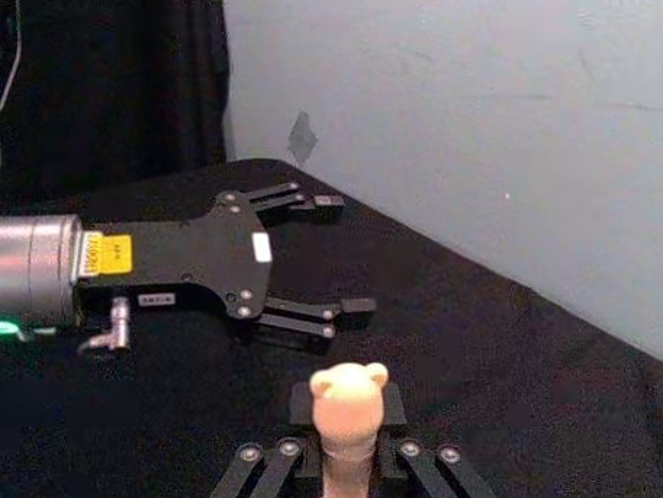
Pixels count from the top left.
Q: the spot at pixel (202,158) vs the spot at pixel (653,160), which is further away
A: The spot at pixel (202,158).
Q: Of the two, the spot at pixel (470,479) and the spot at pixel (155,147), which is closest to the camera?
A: The spot at pixel (470,479).
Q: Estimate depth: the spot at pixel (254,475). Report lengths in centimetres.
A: Approximately 13 cm.
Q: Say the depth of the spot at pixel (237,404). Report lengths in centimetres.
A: Approximately 39 cm.
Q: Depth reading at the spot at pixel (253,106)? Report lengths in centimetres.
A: Approximately 85 cm.
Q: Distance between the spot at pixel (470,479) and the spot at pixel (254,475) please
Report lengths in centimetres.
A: Approximately 5 cm.
